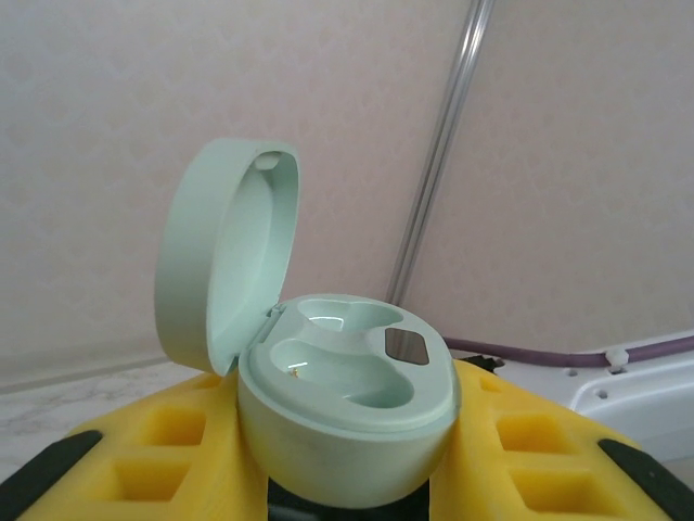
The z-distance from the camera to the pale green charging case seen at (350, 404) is 2.4in.
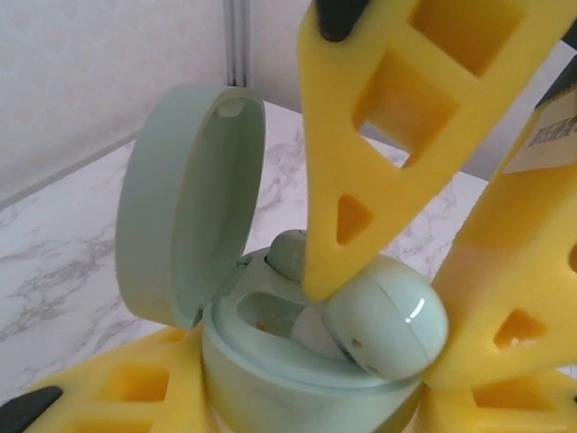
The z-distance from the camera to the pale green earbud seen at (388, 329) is 2.1in.
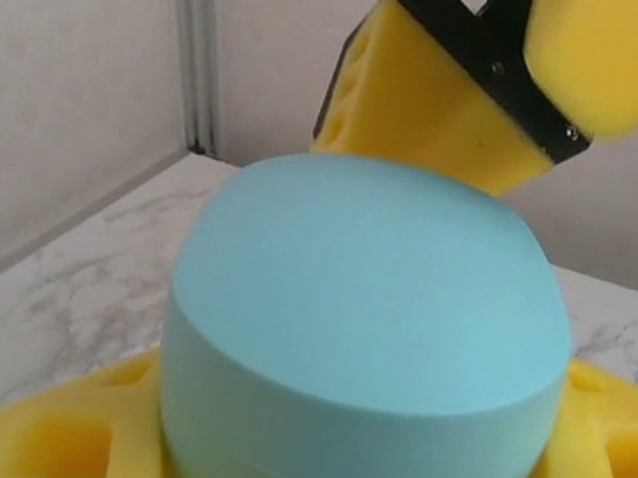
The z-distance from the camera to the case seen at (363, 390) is 2.1in.
